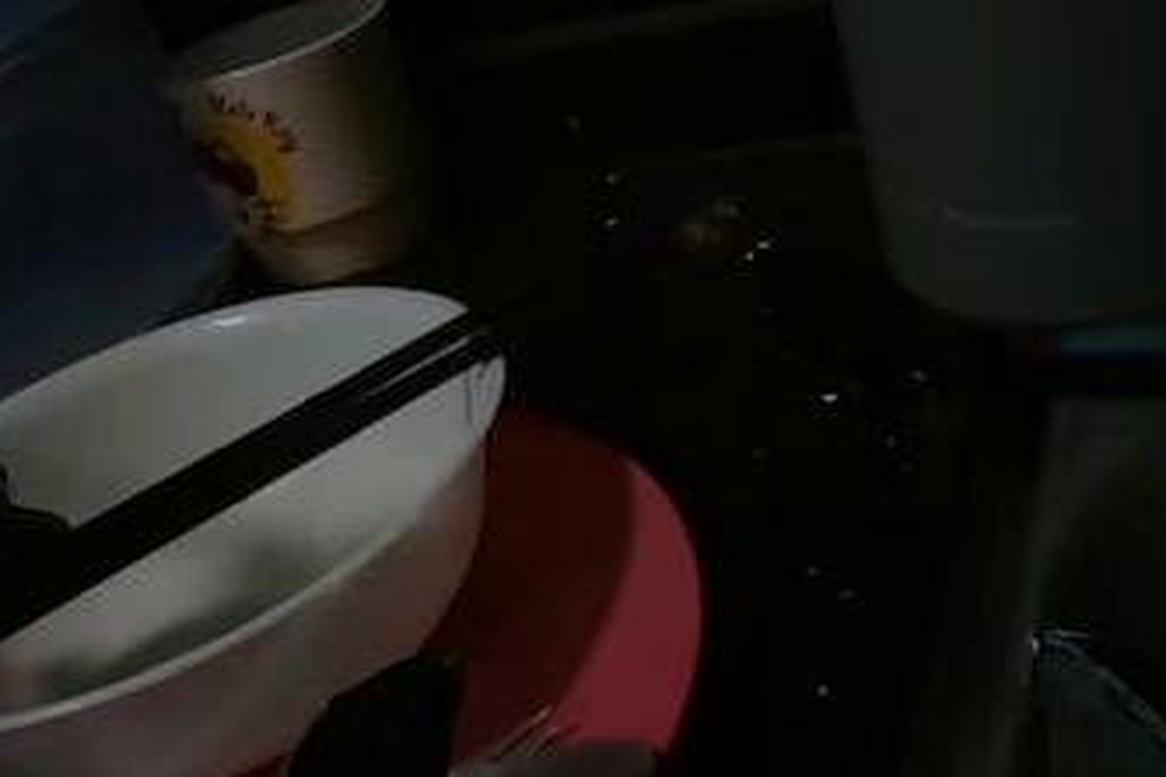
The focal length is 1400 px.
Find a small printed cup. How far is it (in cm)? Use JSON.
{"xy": [295, 99], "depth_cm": 45.8}
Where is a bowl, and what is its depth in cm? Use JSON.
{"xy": [176, 677], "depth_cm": 23.1}
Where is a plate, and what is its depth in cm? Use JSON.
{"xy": [575, 610], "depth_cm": 28.3}
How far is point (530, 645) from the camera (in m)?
0.28
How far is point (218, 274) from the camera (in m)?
0.49
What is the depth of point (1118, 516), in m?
0.35
